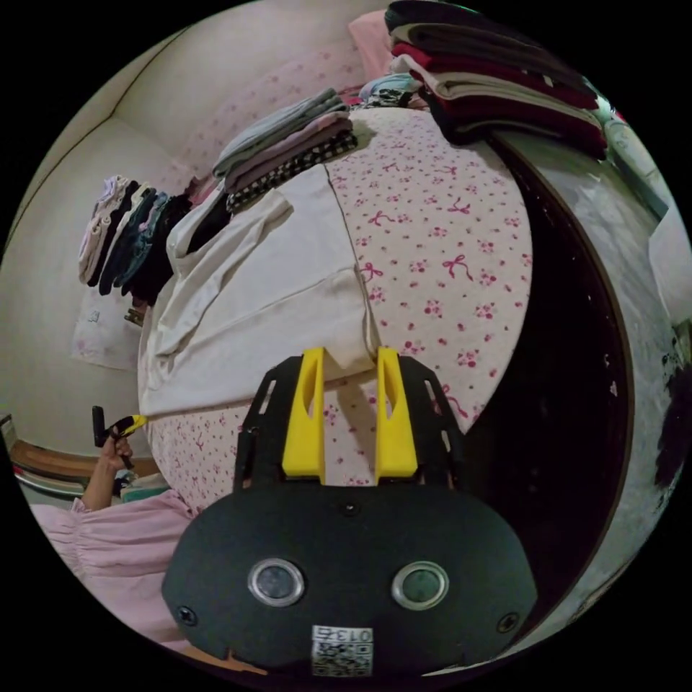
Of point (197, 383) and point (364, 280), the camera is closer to point (364, 280).
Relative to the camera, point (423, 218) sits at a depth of 23.1 centimetres.
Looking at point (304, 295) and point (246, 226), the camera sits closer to point (304, 295).
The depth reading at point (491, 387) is 16.2 centimetres.
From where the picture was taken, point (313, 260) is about 28.9 centimetres away.
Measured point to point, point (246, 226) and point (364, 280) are 39.5 centimetres apart.
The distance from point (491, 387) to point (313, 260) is 28.6 centimetres.
